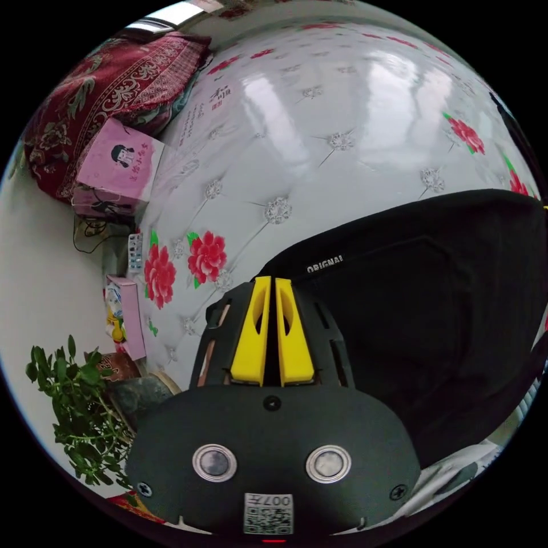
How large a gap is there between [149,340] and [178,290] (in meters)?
0.207

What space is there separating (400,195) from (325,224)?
83mm

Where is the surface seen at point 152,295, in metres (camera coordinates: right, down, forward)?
(-0.249, 0.033, 0.266)

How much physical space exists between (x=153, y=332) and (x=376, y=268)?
40.5cm

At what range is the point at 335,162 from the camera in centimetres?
13.5

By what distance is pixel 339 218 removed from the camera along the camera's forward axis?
5.43 inches

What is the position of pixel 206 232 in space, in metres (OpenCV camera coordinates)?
(-0.093, -0.063, 0.199)

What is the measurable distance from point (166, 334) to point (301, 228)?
297 millimetres

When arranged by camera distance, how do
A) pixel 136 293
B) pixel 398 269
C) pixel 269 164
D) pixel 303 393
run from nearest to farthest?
1. pixel 303 393
2. pixel 398 269
3. pixel 269 164
4. pixel 136 293

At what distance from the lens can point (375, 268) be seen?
0.416ft

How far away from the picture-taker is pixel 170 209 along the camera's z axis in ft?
0.757

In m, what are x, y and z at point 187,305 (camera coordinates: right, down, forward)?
(-0.133, 0.039, 0.220)

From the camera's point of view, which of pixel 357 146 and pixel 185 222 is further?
pixel 185 222

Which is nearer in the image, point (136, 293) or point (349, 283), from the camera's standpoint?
point (349, 283)

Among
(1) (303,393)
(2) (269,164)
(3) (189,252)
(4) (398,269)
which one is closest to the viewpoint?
(1) (303,393)

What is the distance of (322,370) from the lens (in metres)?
0.062

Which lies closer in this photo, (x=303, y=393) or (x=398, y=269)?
(x=303, y=393)

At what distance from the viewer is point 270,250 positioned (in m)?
0.166

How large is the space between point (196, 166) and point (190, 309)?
0.758 feet

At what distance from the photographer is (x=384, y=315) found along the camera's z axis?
12.4 cm

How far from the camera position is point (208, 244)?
198 mm

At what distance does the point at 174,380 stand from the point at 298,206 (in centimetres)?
39.8

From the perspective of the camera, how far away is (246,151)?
17.2 cm
